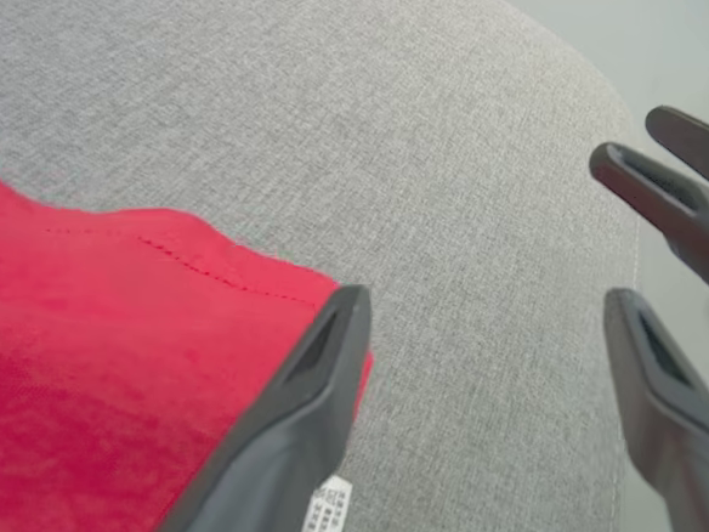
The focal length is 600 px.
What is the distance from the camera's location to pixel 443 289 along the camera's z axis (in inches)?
8.19

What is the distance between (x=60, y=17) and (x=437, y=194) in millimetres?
146

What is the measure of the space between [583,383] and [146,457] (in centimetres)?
15.9

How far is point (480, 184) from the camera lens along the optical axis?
0.25 meters

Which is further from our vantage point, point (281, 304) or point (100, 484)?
point (281, 304)

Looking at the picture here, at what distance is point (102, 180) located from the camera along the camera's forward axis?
7.35 inches

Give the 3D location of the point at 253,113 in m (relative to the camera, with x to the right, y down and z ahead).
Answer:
(-0.035, -0.055, 0.225)

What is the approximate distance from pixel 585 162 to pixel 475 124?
72 mm

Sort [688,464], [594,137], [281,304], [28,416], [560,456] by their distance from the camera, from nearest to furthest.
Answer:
[688,464], [28,416], [281,304], [560,456], [594,137]

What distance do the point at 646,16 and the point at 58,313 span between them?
1.96 meters

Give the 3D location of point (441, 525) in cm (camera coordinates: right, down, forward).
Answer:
(2.4, 7.1, 16.0)

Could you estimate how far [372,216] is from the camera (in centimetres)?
21.5

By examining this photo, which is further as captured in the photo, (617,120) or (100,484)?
(617,120)

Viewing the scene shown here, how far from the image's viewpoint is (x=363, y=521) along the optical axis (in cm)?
15.3

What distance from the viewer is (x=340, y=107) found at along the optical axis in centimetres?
24.6

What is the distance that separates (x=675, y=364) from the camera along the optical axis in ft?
0.26

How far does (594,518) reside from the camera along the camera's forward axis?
0.18 meters

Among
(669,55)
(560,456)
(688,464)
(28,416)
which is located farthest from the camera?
(669,55)

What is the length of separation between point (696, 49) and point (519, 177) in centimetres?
179.4

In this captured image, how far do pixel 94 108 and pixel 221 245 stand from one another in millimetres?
73

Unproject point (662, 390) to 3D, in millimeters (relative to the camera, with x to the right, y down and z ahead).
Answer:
(41, 17, 73)

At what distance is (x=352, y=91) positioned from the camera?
255mm
